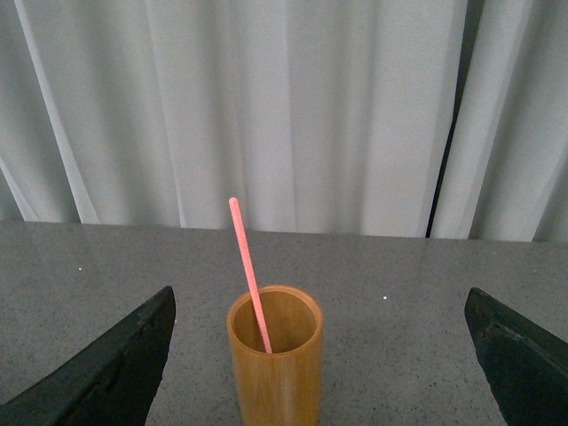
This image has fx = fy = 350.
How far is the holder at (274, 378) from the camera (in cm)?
27.9
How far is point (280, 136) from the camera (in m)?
0.548
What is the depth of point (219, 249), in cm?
59.7
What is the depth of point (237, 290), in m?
0.508
